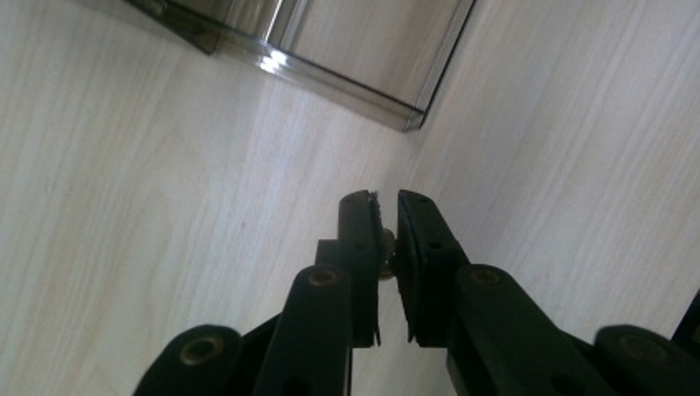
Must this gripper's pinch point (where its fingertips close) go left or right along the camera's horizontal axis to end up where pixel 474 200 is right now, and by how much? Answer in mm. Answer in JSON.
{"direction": "right", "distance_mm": 47}

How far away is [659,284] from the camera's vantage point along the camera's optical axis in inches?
6.83

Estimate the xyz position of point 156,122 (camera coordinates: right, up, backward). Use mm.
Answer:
(-86, 34, -159)

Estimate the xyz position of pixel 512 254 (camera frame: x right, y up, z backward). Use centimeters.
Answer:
(7.6, -2.7, -16.8)

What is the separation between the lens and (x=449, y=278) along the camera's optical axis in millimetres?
76

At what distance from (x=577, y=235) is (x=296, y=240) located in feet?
0.432

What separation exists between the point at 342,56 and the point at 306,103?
2.5 centimetres

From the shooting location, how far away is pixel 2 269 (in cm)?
16.8

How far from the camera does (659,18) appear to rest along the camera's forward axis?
0.156 m

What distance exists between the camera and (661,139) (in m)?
0.163

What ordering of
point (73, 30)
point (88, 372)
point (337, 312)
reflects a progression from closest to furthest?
point (337, 312), point (73, 30), point (88, 372)

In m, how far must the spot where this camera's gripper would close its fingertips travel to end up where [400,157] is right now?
0.056

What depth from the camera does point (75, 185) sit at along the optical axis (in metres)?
0.162

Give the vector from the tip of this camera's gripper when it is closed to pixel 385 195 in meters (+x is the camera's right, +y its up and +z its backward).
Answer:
(0.007, 0.009, -0.051)

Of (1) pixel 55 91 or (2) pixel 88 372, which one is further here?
(2) pixel 88 372

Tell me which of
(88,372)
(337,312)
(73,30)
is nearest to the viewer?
(337,312)

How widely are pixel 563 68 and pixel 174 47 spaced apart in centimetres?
17.1

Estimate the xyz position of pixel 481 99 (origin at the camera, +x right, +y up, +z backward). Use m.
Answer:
(0.058, 0.044, -0.158)

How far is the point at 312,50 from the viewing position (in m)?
0.154

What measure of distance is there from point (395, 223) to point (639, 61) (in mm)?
130

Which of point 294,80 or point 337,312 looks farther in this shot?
point 294,80

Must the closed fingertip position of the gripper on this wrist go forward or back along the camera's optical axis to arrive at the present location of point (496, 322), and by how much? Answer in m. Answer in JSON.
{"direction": "back", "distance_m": 0.055}

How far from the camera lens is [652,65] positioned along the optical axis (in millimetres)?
159

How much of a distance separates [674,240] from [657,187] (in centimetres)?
2.8

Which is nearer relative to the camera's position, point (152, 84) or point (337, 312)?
point (337, 312)

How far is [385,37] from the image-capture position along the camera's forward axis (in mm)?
154

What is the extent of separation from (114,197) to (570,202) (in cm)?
21.0
